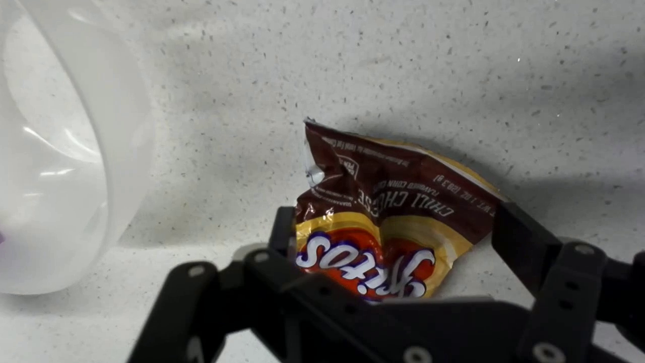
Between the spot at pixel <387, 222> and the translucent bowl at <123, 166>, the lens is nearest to the translucent bowl at <123, 166>.
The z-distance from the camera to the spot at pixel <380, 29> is twenty centimetres.
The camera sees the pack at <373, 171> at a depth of nineteen centimetres.
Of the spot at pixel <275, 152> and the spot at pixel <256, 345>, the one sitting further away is the spot at pixel <256, 345>.
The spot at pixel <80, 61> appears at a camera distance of fifteen centimetres.
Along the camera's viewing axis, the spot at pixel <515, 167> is twenty-one centimetres out.
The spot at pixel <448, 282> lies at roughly twenty-six centimetres from the camera.
